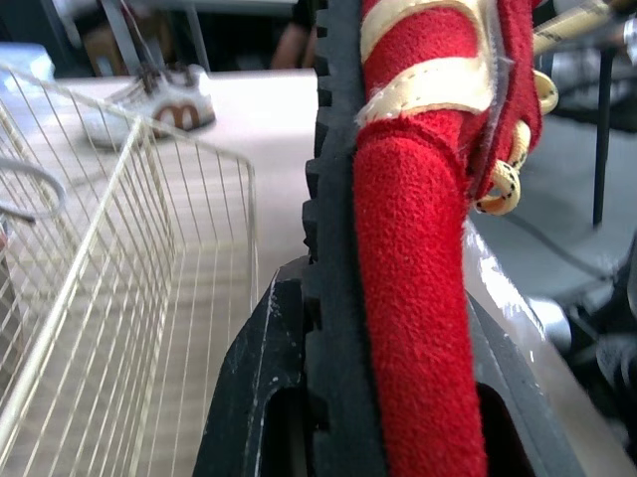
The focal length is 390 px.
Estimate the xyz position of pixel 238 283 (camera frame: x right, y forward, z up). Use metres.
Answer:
(-0.070, 0.316, -0.040)

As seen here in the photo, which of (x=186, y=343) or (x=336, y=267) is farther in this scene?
(x=186, y=343)

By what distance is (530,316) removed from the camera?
31.1 centimetres

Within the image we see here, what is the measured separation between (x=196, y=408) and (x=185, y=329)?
0.061 metres

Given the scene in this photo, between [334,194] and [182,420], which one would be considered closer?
[334,194]

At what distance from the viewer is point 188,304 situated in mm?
295

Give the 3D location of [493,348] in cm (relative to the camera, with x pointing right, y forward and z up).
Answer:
(2.9, 6.7, -2.0)

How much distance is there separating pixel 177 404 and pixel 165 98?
35.9 cm

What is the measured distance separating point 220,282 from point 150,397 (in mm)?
98

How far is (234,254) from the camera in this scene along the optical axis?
1.115 feet

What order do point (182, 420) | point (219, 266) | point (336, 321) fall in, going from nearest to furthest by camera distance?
point (336, 321)
point (182, 420)
point (219, 266)

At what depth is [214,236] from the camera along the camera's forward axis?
0.356m

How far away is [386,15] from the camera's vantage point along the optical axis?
0.074 metres

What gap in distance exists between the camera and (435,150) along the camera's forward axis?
0.061 meters

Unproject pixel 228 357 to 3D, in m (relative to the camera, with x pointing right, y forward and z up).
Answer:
(-0.016, 0.066, -0.021)

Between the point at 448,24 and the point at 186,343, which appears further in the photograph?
the point at 186,343

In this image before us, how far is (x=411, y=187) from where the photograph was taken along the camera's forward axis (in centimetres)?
5.8

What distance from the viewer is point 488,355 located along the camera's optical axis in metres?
0.065

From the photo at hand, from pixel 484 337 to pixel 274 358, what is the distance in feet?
0.120

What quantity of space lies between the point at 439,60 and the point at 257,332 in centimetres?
5.6

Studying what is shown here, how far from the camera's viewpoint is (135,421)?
232 millimetres

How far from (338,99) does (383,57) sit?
0.038 feet

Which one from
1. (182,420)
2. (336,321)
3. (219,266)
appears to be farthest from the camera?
(219,266)
